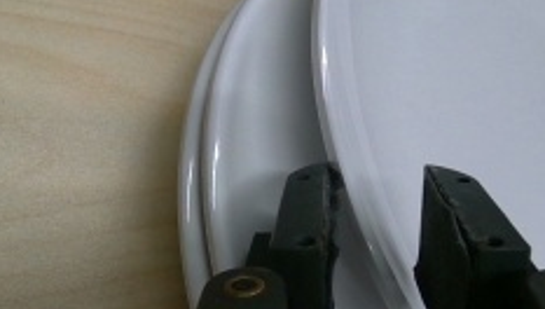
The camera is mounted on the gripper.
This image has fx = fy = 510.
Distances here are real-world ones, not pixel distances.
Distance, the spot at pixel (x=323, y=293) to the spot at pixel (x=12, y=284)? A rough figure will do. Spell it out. Six centimetres
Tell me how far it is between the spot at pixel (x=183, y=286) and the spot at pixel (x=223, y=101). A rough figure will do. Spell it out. Four centimetres
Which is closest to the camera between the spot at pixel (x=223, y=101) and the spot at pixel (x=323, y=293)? The spot at pixel (x=323, y=293)
